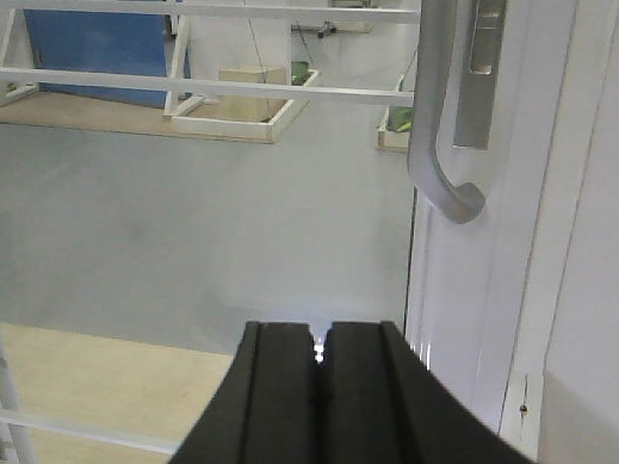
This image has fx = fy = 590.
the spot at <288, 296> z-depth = 26.9 in
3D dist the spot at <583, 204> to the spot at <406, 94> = 7.1 in
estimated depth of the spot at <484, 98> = 18.6 in
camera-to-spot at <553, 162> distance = 19.5 in
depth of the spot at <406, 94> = 20.2 in
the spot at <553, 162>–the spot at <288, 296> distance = 12.8 in
